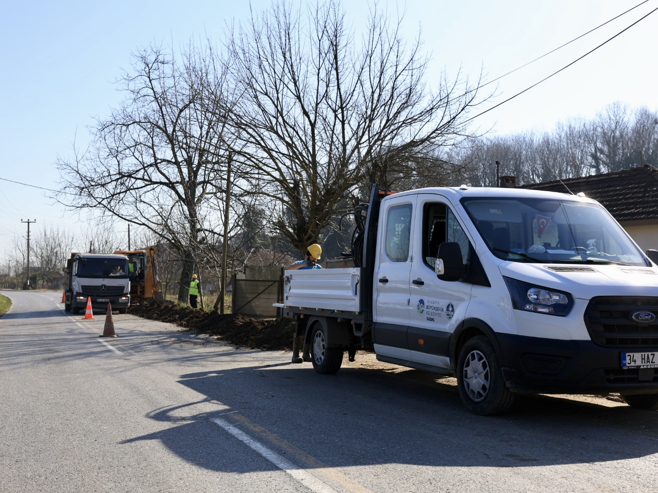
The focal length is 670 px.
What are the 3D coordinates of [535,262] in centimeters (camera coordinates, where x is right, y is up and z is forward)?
(208, -16, 675)

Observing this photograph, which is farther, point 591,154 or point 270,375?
point 591,154

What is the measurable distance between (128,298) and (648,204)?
20969mm

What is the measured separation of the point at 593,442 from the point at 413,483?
2.12 metres

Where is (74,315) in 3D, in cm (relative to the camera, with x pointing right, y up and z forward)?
(-1087, -294, 2903)

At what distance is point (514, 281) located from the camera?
643cm

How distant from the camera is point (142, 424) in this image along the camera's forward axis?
262 inches

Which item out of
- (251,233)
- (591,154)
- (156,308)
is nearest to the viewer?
(251,233)

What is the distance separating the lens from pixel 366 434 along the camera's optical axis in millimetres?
6146

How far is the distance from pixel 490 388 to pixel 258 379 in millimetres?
4108

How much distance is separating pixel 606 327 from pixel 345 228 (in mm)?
29743

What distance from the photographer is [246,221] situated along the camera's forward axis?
924 inches

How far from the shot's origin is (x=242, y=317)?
1915 centimetres

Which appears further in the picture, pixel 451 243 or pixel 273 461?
pixel 451 243

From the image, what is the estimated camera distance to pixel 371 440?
19.4 ft

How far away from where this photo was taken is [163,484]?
4673 millimetres

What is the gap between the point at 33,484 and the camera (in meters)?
4.74

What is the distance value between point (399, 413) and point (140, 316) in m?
22.0

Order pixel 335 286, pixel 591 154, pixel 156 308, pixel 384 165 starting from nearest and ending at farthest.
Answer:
pixel 335 286, pixel 384 165, pixel 156 308, pixel 591 154

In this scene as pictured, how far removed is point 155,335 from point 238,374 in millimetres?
8510

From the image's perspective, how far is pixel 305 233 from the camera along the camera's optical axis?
21.0 meters

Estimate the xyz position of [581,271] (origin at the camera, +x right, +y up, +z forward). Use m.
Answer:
(2.43, -0.24, 6.43)

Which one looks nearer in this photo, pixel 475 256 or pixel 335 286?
pixel 475 256
